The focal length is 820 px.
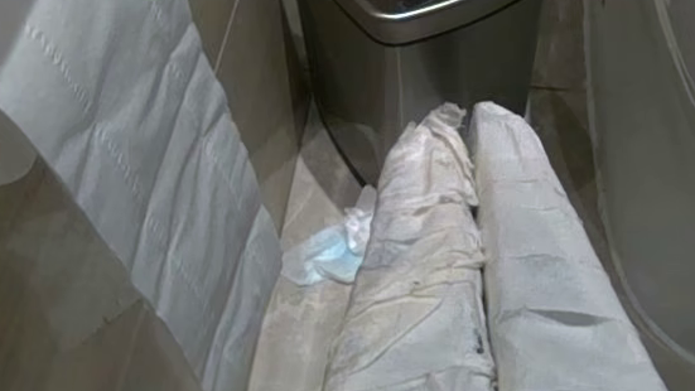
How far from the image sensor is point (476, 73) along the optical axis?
67.8 cm

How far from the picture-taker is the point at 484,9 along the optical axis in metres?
0.609

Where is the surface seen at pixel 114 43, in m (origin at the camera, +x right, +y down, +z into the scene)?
(-0.070, -0.046, 0.252)

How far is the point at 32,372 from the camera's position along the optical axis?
0.402m

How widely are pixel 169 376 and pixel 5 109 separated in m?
0.399

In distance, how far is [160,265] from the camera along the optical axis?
0.306 meters

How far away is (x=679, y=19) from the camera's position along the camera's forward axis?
46.7 centimetres

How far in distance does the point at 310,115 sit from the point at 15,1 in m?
0.686

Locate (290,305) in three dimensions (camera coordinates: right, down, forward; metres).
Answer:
(-0.052, 0.105, 0.789)

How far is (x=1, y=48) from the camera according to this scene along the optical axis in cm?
20.4

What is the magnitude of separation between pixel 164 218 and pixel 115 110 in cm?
6.0

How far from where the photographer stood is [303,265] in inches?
31.95

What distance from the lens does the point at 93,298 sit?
456 millimetres

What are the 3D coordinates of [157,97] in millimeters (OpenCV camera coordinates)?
(-65, -34, 288)

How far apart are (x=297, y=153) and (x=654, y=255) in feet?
1.221

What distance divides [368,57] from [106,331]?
0.297 m

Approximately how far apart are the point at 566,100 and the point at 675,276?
28.3cm

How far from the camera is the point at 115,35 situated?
9.97 inches
